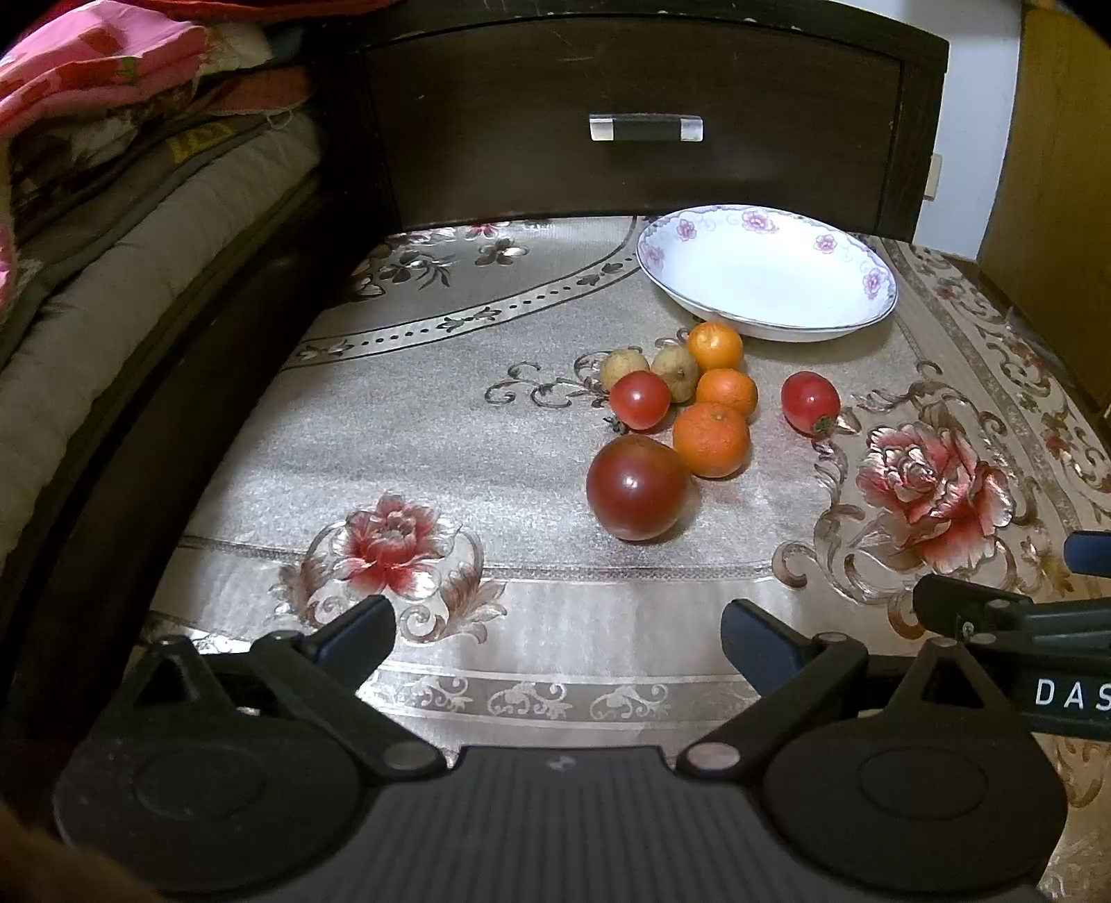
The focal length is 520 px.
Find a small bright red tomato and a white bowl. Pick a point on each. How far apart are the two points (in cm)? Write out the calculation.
Small bright red tomato: pixel (638, 396), depth ≈ 24.3 cm
White bowl: pixel (777, 274), depth ≈ 33.9 cm
Offset across the image ≈ 16.8 cm
Depth offset = 33.9 - 24.3 = 9.6 cm
Total distance = √(offset across the image² + depth offset²) = √(16.8² + 9.6²) = 19.3 cm
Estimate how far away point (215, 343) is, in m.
0.271
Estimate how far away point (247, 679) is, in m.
0.077
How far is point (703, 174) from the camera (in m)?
0.374
